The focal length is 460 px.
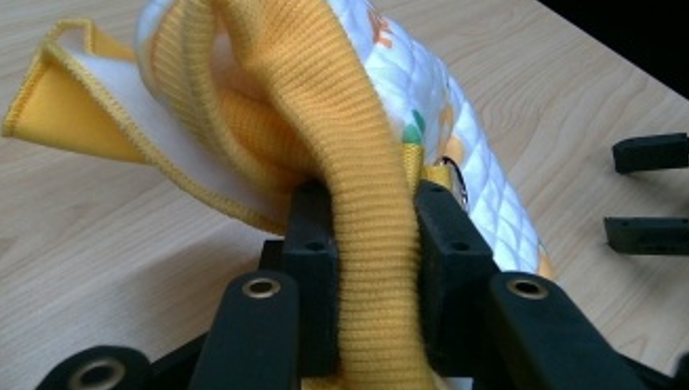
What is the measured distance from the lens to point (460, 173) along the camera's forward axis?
14.5 cm

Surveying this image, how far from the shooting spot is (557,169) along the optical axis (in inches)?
12.09

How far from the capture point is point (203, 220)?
23.5 centimetres

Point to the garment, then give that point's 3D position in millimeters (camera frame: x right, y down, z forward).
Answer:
(464, 135), at (41, -20, 160)

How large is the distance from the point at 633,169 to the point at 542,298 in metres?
0.29

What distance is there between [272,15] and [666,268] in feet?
0.95

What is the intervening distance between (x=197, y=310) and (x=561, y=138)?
0.27 meters

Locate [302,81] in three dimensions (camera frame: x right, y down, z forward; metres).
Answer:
(-0.008, -0.022, 0.087)

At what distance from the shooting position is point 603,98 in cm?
36.3

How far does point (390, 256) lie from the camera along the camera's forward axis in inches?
3.34

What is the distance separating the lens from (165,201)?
0.778 feet

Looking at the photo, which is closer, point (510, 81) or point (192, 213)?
point (192, 213)

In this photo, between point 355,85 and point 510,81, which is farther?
point 510,81

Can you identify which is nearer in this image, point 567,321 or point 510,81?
point 567,321

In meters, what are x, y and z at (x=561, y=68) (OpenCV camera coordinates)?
(0.175, -0.102, 0.376)

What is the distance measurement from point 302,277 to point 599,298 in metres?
0.23

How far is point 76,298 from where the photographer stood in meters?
0.20

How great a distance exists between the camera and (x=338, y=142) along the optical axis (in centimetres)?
8.6
